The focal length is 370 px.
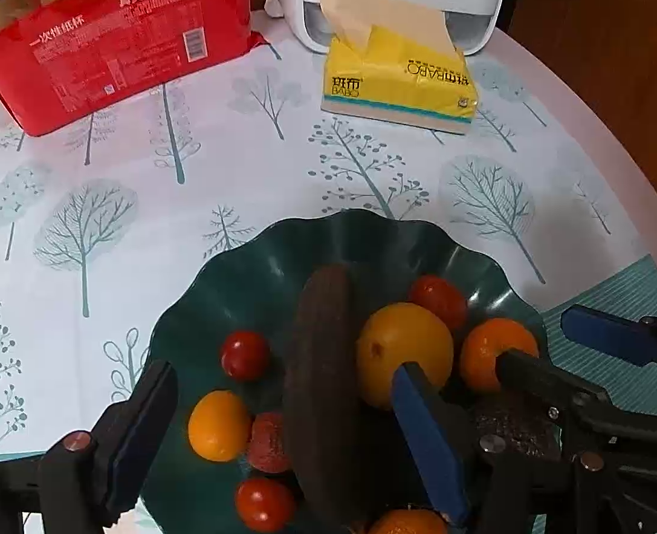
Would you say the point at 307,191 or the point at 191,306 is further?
the point at 307,191

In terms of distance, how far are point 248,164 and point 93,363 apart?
0.616ft

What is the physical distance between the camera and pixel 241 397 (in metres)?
0.19

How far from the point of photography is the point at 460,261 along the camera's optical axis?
225mm

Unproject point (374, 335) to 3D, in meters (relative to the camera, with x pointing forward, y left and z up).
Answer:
(0.171, -0.022, -0.032)

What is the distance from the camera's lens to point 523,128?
0.34m

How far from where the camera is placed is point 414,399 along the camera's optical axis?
10.2 centimetres

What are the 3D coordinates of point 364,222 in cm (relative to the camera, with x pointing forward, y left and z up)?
(23.0, -2.3, 2.7)

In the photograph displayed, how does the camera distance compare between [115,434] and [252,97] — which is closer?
[115,434]

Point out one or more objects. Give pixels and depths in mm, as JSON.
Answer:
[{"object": "tomato", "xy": [246, 355], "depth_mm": 183}, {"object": "cup package", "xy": [113, 44], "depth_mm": 261}, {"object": "green plate", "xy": [222, 280], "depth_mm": 208}, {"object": "dark banana", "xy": [322, 395], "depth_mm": 152}, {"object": "tissue pack", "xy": [398, 83], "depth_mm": 281}, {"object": "large orange", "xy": [404, 352], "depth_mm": 163}]

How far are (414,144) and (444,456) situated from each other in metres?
0.28

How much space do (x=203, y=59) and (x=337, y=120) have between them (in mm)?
171

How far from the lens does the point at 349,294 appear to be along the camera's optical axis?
0.627 ft

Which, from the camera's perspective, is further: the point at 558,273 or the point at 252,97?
the point at 252,97

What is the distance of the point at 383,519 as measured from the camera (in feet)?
0.48

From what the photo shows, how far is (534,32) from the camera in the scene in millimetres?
1497

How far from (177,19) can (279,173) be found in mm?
196

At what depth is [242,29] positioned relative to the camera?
33.9 centimetres
